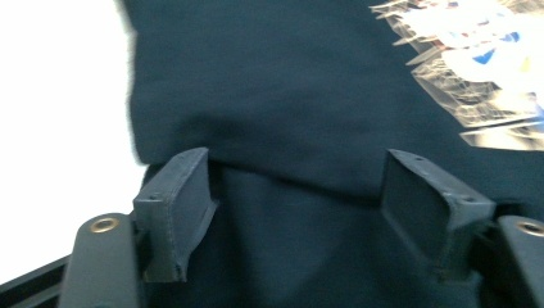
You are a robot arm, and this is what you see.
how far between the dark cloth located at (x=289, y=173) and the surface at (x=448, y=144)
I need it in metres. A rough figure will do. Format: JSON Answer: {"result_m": 0.08}
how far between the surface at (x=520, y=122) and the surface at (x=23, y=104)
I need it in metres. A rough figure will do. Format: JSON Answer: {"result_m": 0.25}
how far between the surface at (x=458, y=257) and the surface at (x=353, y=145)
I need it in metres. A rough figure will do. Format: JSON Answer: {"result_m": 0.06}
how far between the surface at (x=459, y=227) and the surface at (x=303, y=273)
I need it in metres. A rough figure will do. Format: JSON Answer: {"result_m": 0.05}
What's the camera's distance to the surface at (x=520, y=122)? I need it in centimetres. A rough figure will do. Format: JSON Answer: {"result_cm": 16}
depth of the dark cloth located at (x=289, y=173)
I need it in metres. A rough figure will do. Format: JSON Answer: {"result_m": 0.10}
